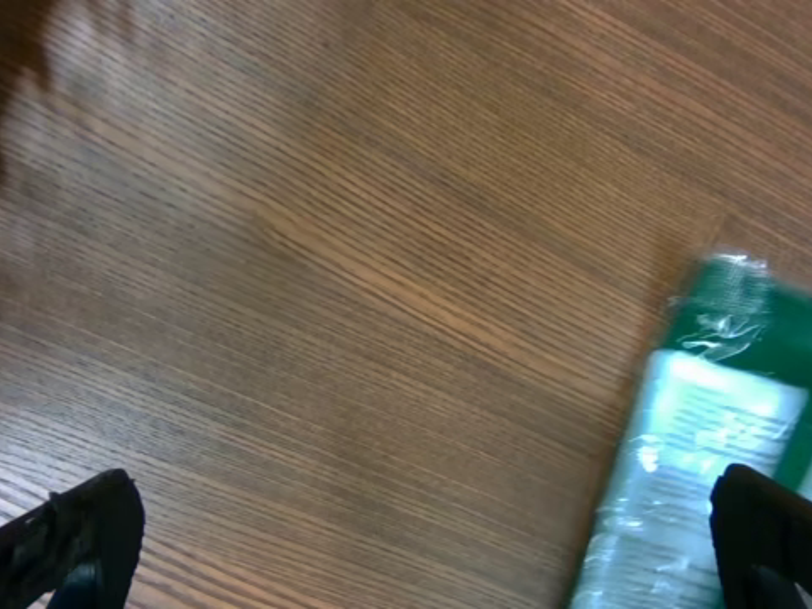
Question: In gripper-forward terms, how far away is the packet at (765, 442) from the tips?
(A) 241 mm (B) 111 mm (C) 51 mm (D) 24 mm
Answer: B

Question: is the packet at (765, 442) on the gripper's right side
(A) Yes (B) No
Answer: A

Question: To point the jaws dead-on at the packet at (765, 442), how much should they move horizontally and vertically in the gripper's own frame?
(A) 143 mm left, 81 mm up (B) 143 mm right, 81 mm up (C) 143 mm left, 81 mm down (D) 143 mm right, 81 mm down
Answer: D

